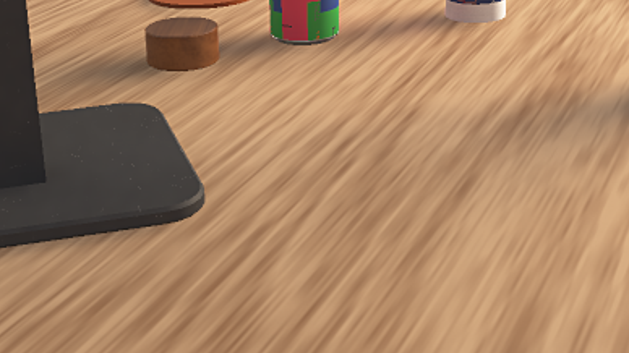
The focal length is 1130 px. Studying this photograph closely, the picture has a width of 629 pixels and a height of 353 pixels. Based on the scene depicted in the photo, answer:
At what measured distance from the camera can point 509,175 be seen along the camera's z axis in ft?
2.087

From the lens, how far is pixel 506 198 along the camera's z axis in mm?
610

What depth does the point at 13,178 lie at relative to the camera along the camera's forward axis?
0.605 metres

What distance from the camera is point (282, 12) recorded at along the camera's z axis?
2.803 feet
